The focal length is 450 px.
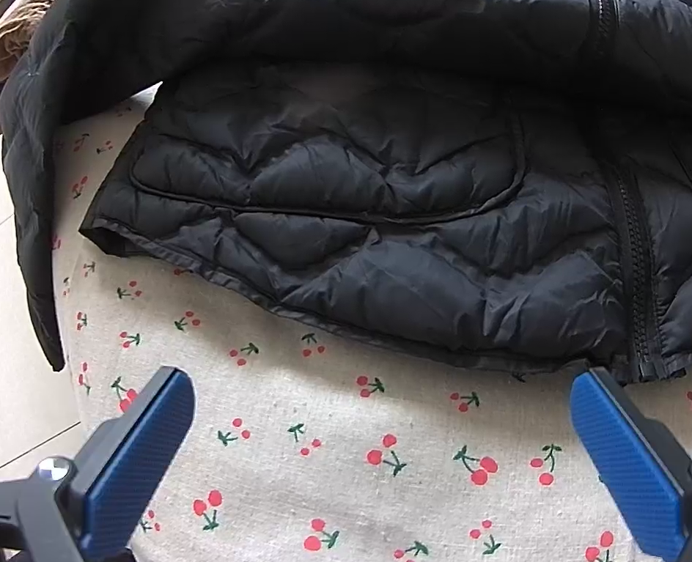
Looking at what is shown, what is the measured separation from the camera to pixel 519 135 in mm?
208

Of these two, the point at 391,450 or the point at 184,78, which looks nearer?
the point at 391,450

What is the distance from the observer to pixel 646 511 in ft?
0.220

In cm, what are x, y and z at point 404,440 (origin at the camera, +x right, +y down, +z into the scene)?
(2.3, 6.6, 17.7)

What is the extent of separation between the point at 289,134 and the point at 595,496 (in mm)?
221

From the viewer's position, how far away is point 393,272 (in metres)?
0.185

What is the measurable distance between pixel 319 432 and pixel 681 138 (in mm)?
250

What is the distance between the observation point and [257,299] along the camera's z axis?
0.658 ft

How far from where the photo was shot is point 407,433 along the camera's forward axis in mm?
178

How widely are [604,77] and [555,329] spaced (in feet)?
0.480

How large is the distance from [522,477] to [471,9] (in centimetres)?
22.5

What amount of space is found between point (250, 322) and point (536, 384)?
13.3 centimetres

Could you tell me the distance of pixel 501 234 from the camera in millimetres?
188

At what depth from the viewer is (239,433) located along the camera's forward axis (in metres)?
0.185

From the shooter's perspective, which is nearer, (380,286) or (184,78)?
(380,286)

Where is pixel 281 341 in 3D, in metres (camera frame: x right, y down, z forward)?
(-0.029, 0.028, 0.204)

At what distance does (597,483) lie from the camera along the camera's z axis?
6.05 inches

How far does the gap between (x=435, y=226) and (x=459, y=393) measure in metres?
0.073

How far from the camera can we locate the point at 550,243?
0.605 ft

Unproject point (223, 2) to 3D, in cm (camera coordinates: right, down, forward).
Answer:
(-7.9, -16.7, 23.0)
